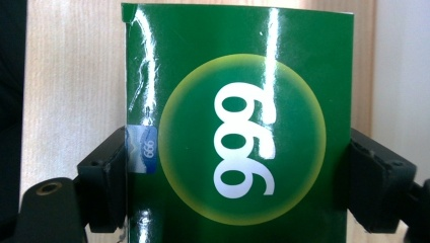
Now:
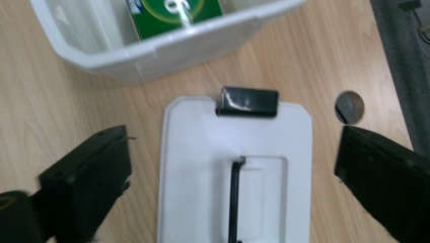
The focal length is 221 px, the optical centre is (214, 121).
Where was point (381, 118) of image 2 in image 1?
out of view
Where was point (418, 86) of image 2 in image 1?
out of view
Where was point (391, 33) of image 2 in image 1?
out of view
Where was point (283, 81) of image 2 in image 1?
out of view
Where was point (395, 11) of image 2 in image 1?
out of view
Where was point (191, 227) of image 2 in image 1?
out of view
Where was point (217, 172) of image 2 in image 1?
out of view
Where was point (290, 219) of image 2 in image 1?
out of view
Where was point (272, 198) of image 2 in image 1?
out of view
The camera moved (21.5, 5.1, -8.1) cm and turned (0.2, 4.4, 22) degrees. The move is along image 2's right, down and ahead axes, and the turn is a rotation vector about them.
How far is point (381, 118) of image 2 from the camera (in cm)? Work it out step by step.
In image 1: out of view, so can't triangulate
Depth ~ 31.7 cm
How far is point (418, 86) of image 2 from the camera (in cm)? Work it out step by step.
In image 1: out of view, so can't triangulate
Depth ~ 107.7 cm
